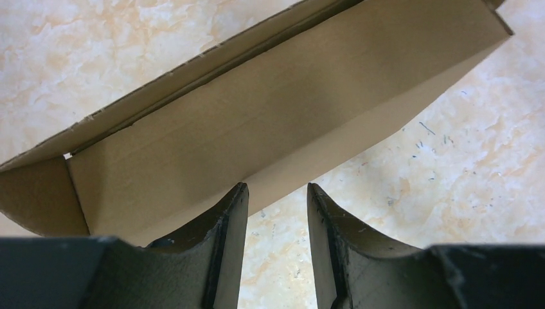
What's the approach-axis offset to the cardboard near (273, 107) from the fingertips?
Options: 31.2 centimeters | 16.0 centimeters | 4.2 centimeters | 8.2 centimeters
4.2 centimeters
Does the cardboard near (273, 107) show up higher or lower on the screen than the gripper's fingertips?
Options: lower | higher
higher
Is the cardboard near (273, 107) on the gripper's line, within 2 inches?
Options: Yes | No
Yes
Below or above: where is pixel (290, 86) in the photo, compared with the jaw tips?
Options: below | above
above
